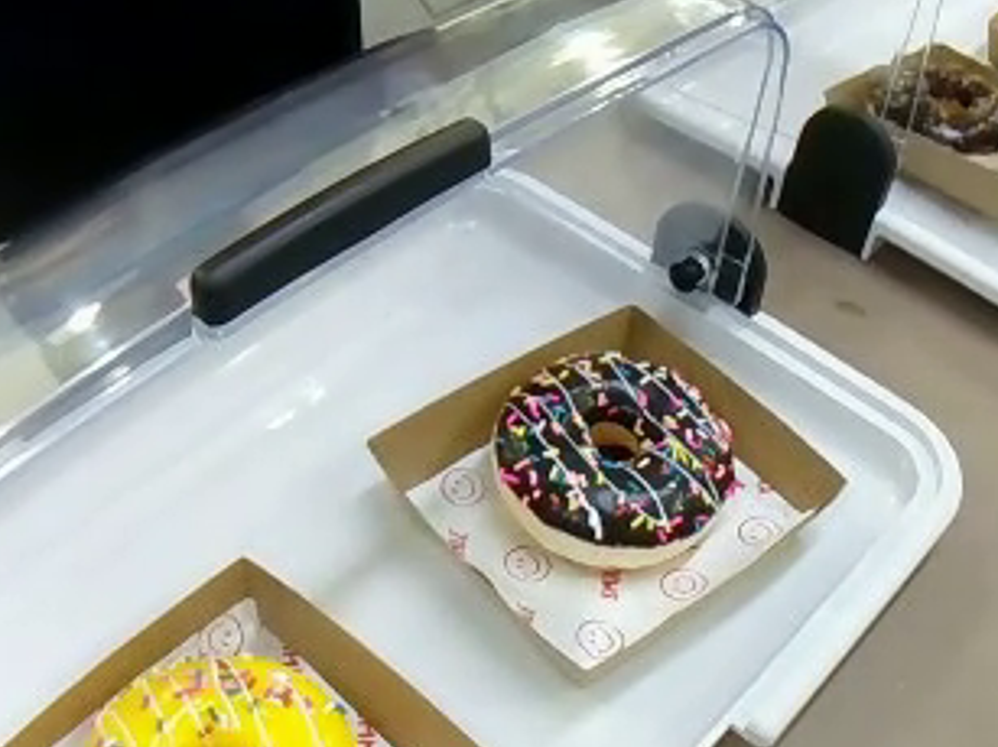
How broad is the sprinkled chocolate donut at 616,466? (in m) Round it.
0.09

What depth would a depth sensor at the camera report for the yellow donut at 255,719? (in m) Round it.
0.36

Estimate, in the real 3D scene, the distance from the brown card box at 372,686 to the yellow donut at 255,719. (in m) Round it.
0.04

